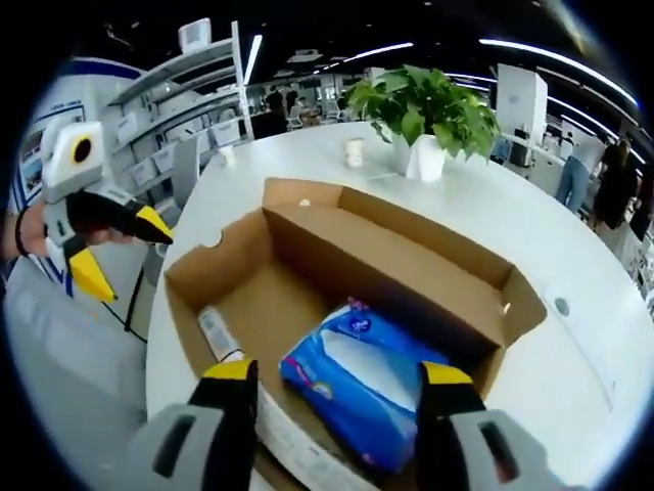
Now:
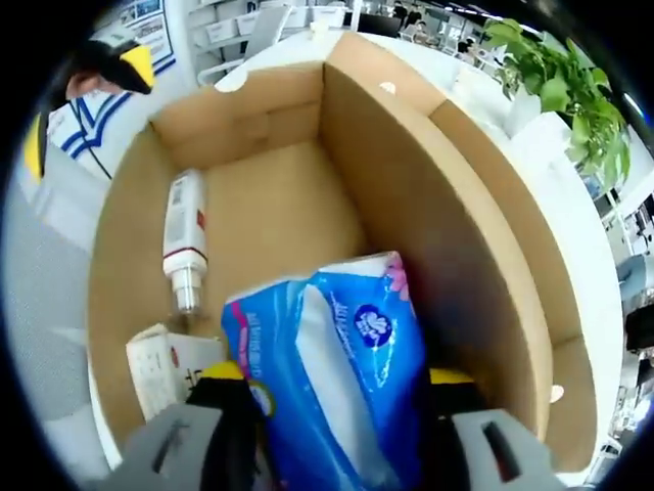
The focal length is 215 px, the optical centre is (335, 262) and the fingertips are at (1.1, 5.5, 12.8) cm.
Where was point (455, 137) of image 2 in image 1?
[359, 211]
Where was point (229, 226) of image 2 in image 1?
[251, 331]
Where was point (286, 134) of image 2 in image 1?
[257, 260]
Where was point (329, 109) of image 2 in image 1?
[278, 234]
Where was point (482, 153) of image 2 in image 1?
[382, 210]
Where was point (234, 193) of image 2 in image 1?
[242, 309]
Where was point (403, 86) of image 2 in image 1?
[313, 197]
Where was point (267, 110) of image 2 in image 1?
[241, 248]
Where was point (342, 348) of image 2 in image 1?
[355, 339]
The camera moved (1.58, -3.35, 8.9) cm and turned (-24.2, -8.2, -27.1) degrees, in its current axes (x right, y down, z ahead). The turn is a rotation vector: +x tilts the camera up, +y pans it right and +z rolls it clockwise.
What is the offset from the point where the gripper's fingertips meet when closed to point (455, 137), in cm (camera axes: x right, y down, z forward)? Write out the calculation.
In image 1: (359, 211)
Lens distortion: too large to triangulate
Estimated depth ≈ 18.1 cm
Right of the camera ≈ 13.2 cm
Down from the camera ≈ -13.8 cm
From the fingertips = (right, down, depth) − fingertips = (13.2, -13.8, 18.1) − (1.1, 5.5, 12.8) = (12.1, -19.3, 5.3) cm
Is that point where the fingertips would close? no
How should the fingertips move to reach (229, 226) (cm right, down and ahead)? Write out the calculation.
In image 1: (251, 331)
Lens distortion: small
Corrected for the turn = (251, 331) rotated by (24.2, 8.2, 27.1) degrees = (285, 204)
Parallax in x = 285 − 229 = 56 px
Pixels from centre = 285 − 335 = -50 px
Depth = (focal length × move right − pixels from centre × move ahead) / parallax = (215 × 1.58 − (-50) × 8.9) / 56 = (339.7 − (-445)) / 56 = 784.7 / 56 = 14.0 cm
Right of the camera ≈ -7.6 cm
Down from the camera ≈ -2.6 cm
From the fingertips = (right, down, depth) − fingertips = (-7.6, -2.6, 14.0) − (1.1, 5.5, 12.8) = (-8.7, -8.1, 1.2) cm
Is that point where the fingertips would close? no
